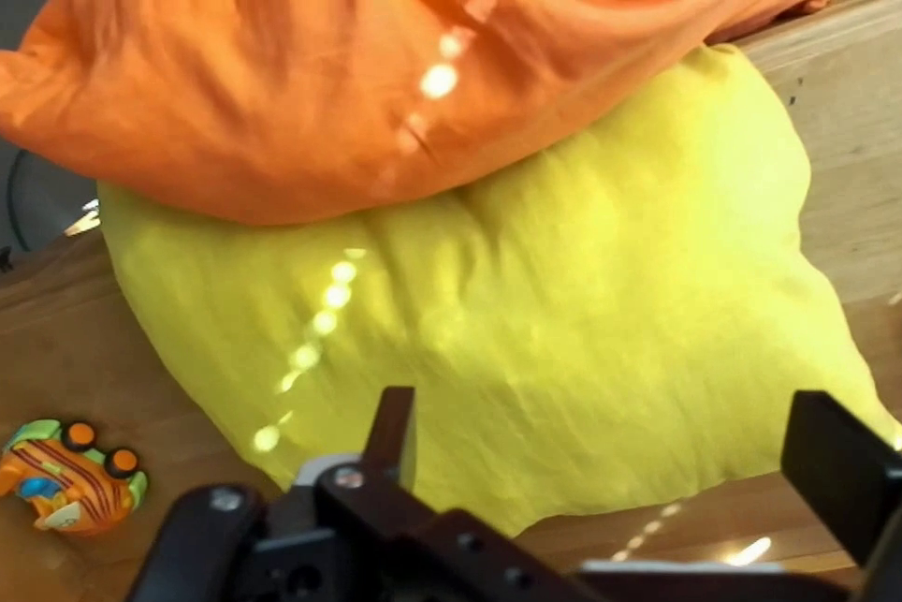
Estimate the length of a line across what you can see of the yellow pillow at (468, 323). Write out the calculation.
True size ≈ 38.4 cm
Edge pixels: (185, 389), (798, 248)
Size in pixels = √((798 - 185)² + (389 - 248)²) = 629 px
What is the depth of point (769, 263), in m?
0.322
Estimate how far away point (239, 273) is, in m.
0.403
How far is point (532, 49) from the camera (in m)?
0.277
